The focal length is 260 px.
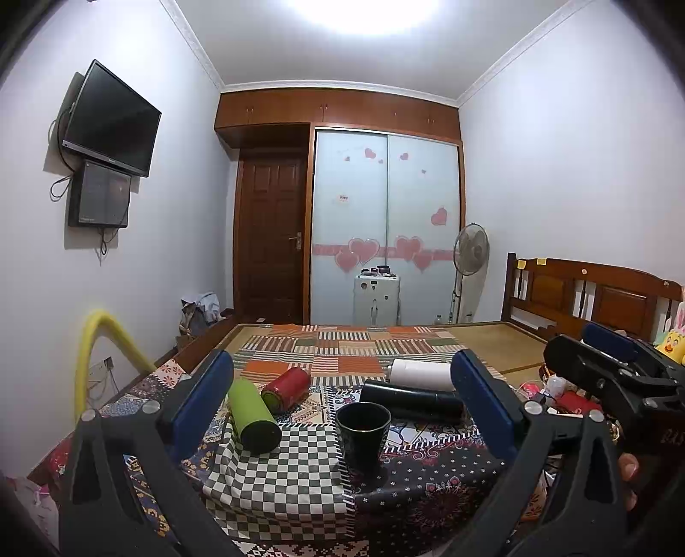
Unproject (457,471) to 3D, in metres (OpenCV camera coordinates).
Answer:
(0.166, 0.282, 0.276)

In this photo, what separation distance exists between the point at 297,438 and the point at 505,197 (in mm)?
2141

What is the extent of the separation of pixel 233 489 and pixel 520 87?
248.6 centimetres

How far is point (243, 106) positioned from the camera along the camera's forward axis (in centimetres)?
214.2

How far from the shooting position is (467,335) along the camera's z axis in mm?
1468

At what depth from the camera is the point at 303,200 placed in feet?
9.577

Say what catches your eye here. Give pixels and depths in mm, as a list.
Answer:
- wardrobe (385, 223): 2423 mm
- roll-shaped container (422, 374): 478 mm
- long flask (410, 400): 417 mm

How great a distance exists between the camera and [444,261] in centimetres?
248.7

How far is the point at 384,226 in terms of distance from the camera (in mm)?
2426

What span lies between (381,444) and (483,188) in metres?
2.376

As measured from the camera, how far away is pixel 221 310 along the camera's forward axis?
2800 mm

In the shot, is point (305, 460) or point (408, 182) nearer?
point (305, 460)

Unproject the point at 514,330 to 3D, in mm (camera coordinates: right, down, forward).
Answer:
(1181, 373, 1504)

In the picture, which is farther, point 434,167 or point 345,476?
point 434,167

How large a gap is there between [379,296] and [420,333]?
61.0 cm

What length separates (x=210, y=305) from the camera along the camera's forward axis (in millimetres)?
1973

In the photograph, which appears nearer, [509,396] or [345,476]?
[509,396]

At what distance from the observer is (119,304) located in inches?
41.96
